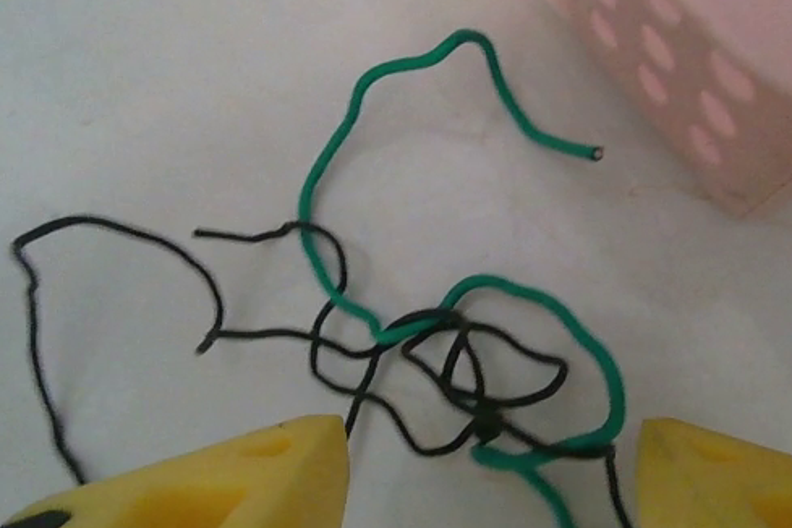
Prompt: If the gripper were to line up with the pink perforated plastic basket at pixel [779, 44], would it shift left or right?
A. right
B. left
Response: A

